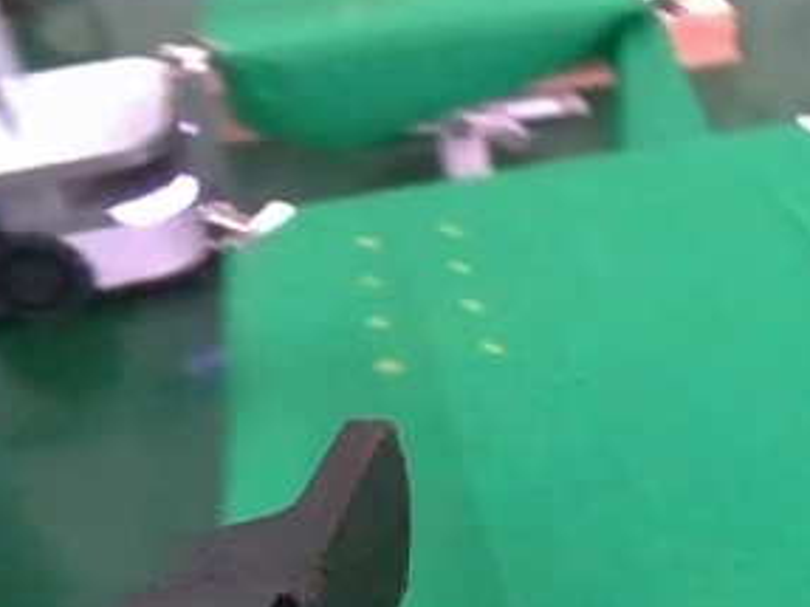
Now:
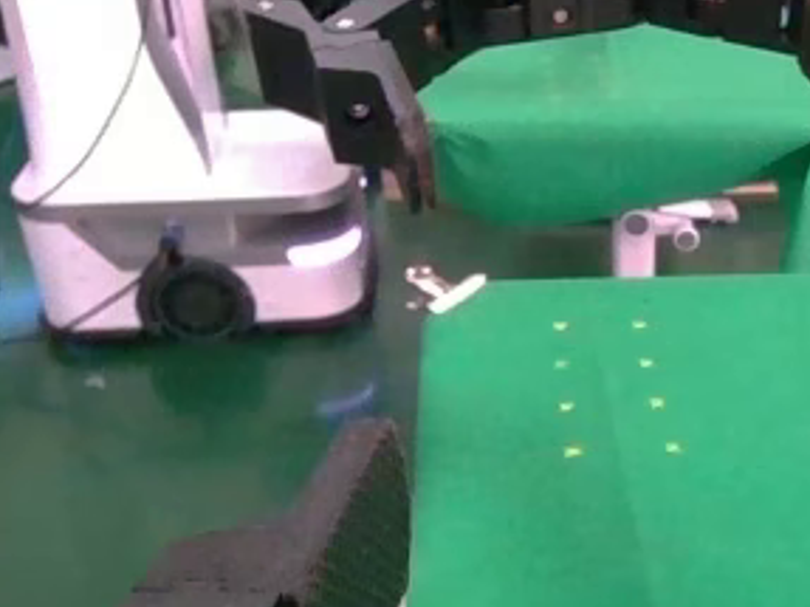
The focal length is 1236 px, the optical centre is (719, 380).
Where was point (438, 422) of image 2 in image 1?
[248, 357]
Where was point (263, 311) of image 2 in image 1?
[103, 278]
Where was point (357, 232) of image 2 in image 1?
[190, 182]
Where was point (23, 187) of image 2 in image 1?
out of view
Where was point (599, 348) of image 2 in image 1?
[407, 258]
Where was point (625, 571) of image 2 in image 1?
[449, 482]
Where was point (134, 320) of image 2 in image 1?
out of view
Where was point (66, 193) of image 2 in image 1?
out of view
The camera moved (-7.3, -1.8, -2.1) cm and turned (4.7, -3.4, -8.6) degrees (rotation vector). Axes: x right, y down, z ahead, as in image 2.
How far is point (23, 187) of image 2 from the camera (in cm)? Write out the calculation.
In image 1: out of view, so can't triangulate
Depth by eye ≈ 165.0 cm
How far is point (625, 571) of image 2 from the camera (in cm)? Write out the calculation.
In image 1: (449, 482)
Lens distortion: small
Without the rotation = (449, 482) rotated by (-4.7, 3.4, 8.6) degrees = (503, 547)
Shift in x = 503 − 625 = -122 px
Pixels from centre = 503 − 719 = -216 px
Depth = (focal length × move right − pixels from centre × move ahead) / shift = (1236 × (-7.3) − (-216) × (-2.1)) / (-122) = (-9022.8 − 453.6) / (-122) = -9476.4 / (-122) = 77.7 cm
